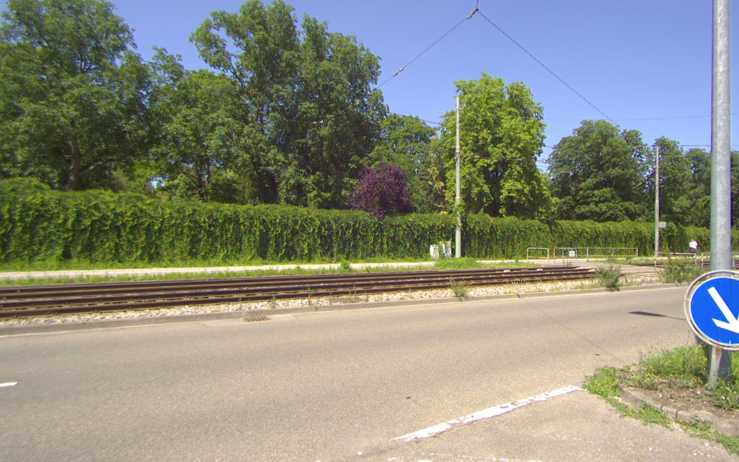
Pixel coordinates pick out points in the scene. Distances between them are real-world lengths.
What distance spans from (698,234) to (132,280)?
55.1 m

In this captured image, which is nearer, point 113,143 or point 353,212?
point 353,212

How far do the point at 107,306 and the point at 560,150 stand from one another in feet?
171

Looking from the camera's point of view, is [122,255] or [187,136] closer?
[122,255]

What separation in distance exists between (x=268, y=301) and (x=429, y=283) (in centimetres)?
585

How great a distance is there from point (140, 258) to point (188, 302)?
34.3 feet

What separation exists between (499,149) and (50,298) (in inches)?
1286

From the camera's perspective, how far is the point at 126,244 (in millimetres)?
17946

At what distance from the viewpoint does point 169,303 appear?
364 inches

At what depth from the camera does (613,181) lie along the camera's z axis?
141ft

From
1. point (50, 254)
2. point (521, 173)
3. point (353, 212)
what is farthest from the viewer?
point (521, 173)

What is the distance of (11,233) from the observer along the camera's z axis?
52.9 feet

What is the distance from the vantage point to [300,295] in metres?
10.7

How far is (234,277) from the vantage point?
14.4m

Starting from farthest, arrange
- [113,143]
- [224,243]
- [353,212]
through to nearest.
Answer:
[113,143]
[353,212]
[224,243]

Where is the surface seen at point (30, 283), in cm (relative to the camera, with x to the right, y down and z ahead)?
(-996, 148, 1228)

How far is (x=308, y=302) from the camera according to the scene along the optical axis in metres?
8.93

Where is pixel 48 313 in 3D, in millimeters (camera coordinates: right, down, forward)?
(-6181, 1533, 8049)

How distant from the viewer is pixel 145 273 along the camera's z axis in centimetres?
1400

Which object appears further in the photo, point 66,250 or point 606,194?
point 606,194

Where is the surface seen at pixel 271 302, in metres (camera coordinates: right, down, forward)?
(-2.04, 1.43, 8.61)

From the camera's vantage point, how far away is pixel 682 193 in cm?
4918

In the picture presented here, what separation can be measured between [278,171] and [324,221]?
7.65m
